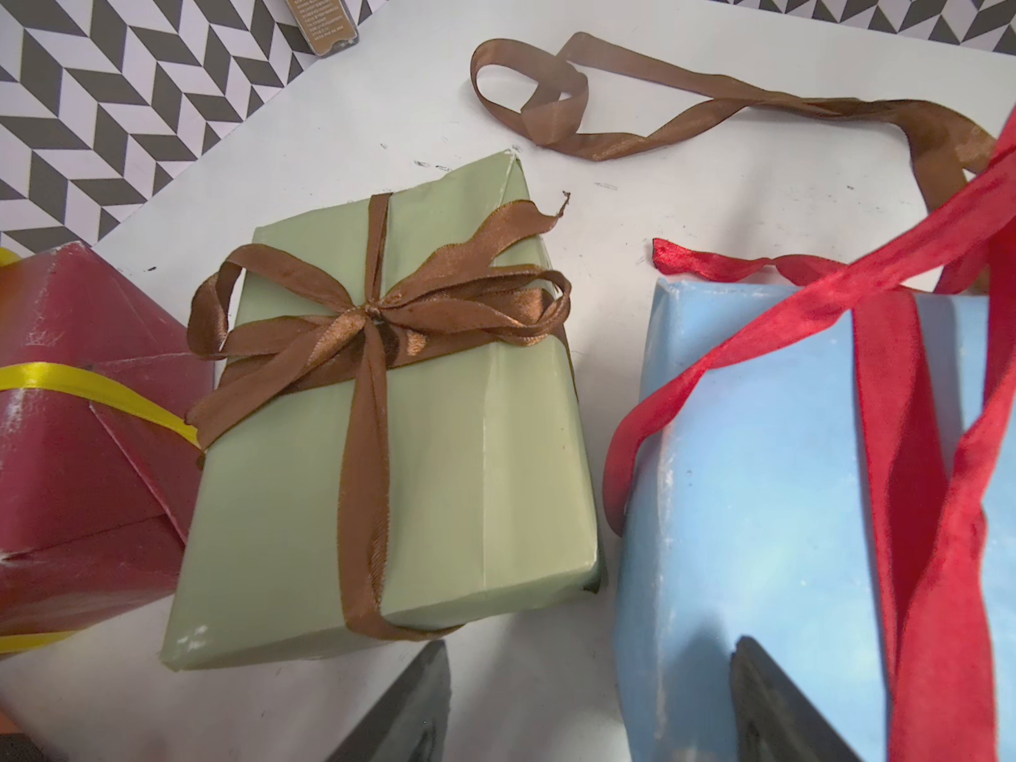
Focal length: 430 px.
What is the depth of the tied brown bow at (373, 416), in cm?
15.8
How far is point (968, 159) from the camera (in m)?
0.26
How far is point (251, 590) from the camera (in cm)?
12.9
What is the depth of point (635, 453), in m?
0.12
